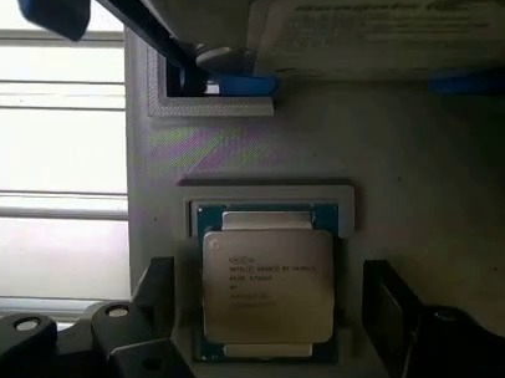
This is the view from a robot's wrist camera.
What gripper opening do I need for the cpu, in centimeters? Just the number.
4.3
